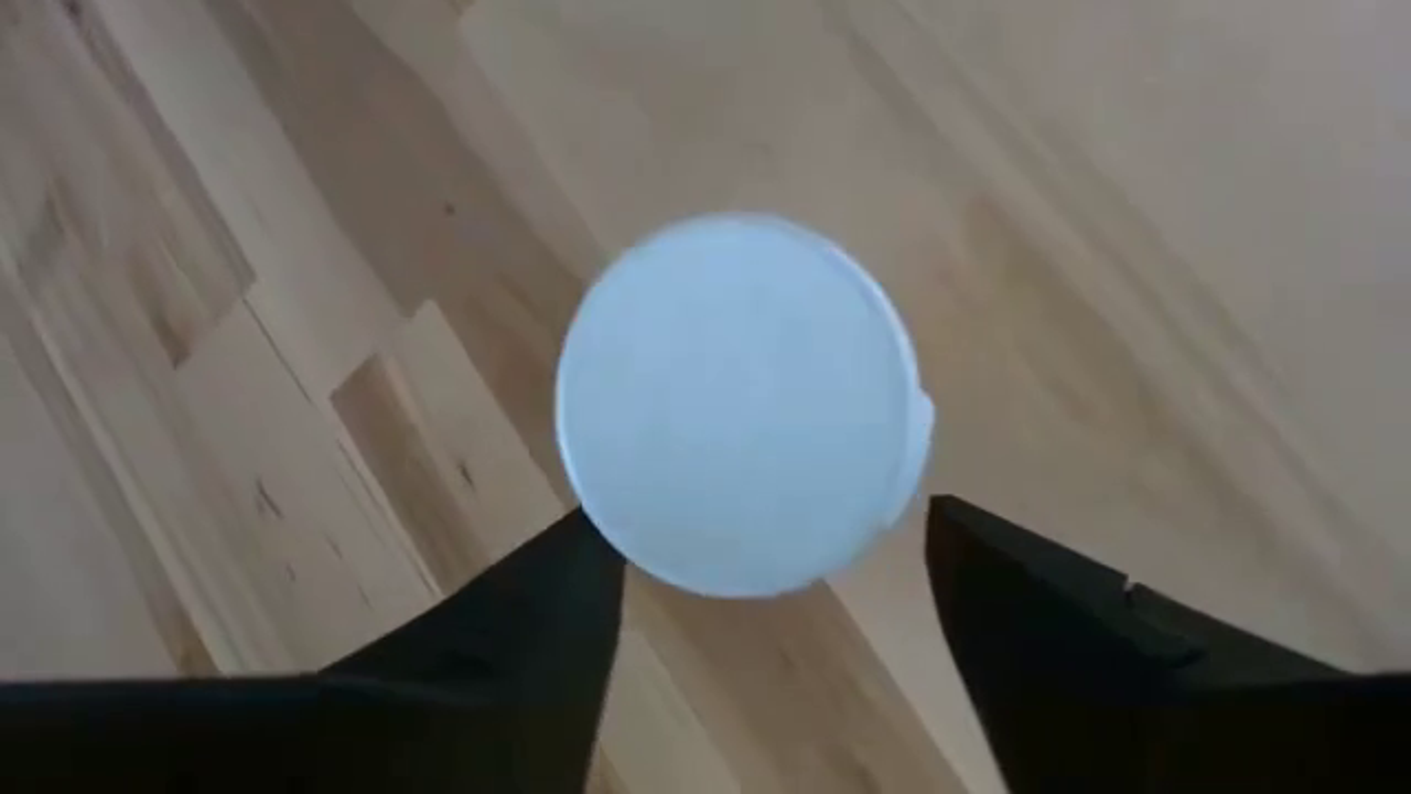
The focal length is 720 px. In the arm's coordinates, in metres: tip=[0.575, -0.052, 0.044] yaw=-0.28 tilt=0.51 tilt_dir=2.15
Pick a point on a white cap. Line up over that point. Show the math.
White cap: pixel (741, 411)
Spot straight below the gripper: (783, 521)
Error right in the image ≈ 0.004 m
Error up in the image ≈ 0.019 m
Image right, in the arm's axes = (cos(yaw), sin(yaw)) = (cos(-0.28), sin(-0.28)) = (0.961, -0.276)
Image up, in the arm's axes = (-sin(yaw), cos(yaw)) = (0.276, 0.961)
Move = error right · image right + error up · image up = 0.004 · (0.961, -0.276) + 0.019 · (0.276, 0.961) = (0.009, 0.017) m
Target = tip + move = (0.575, -0.052) + (0.009, 0.017) = (0.584, -0.035) m
Distance to move = √(0.009² + 0.017²) = 0.019 m
Lined up to begin with (within 0.02 m)? 0.019 < 0.02, so yes
